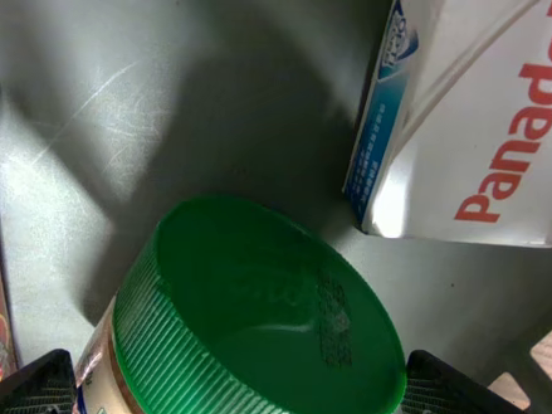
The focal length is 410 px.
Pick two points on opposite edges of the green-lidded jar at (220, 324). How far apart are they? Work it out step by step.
Real size ≈ 6.6 cm
Edges: (113, 324), (391, 324)
Apparent size = 391 - 113 = 278 px
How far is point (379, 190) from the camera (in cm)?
9.9
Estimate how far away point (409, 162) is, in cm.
9.5
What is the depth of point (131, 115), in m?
0.105
